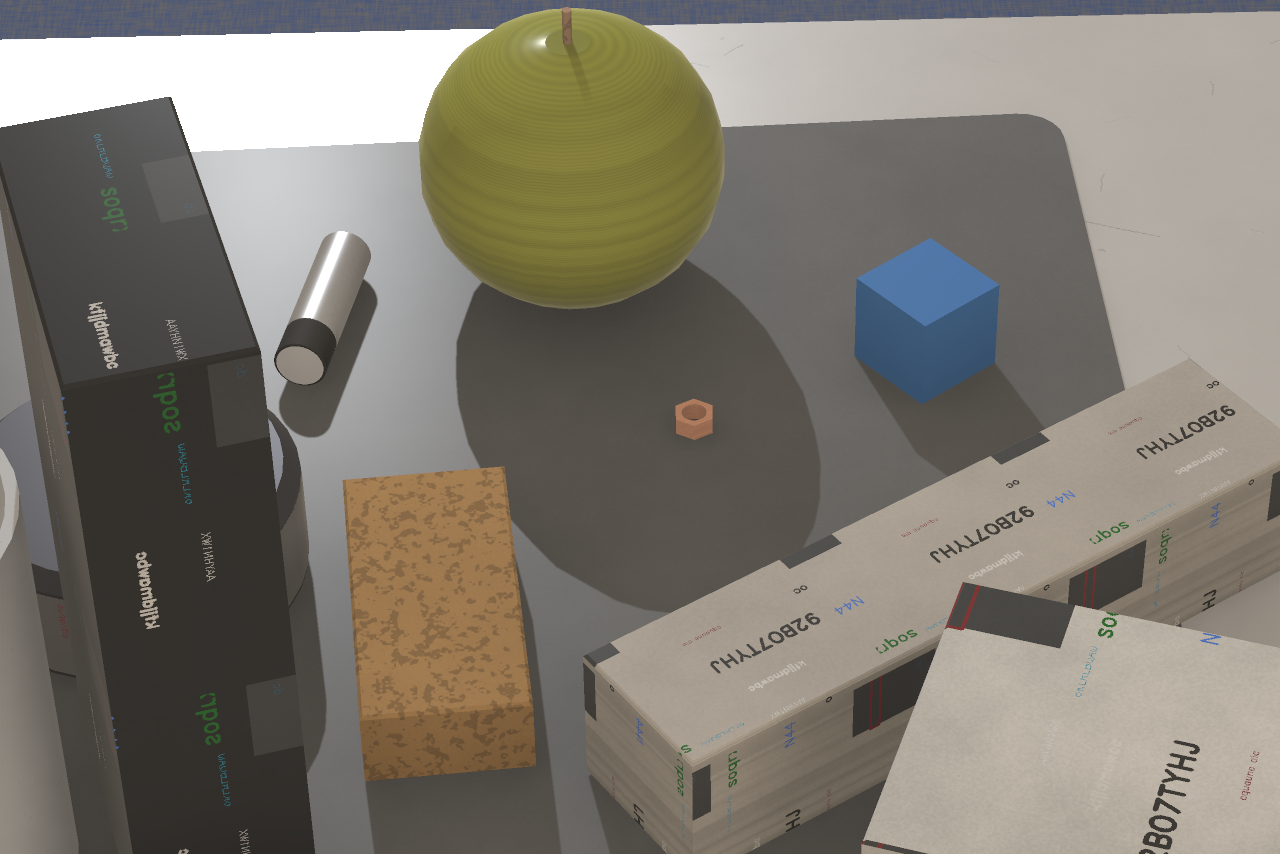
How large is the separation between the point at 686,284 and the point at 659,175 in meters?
0.059

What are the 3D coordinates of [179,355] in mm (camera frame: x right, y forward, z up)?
(-90, 721, 14)

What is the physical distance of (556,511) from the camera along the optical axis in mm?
948

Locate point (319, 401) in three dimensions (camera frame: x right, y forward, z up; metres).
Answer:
(-0.085, 0.982, 0.007)

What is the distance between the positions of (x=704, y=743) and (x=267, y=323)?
0.770ft

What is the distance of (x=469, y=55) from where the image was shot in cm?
98.4

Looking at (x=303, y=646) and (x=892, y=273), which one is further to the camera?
(x=892, y=273)

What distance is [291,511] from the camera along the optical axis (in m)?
0.904

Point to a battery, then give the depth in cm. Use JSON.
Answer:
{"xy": [322, 308], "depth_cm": 99.0}

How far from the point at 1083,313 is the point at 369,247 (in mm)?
199

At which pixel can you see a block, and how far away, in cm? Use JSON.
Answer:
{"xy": [926, 320], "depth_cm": 96.2}

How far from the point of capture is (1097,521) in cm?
88.3

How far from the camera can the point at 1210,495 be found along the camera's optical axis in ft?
2.918

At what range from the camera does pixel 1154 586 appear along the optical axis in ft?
2.937

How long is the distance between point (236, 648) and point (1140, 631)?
7.90 inches

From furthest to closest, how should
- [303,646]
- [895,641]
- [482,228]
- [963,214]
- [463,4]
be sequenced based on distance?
[463,4] > [963,214] > [482,228] > [303,646] > [895,641]

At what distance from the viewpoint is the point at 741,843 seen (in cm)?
85.2

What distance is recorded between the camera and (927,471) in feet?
3.140

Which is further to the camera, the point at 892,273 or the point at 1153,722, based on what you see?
the point at 892,273
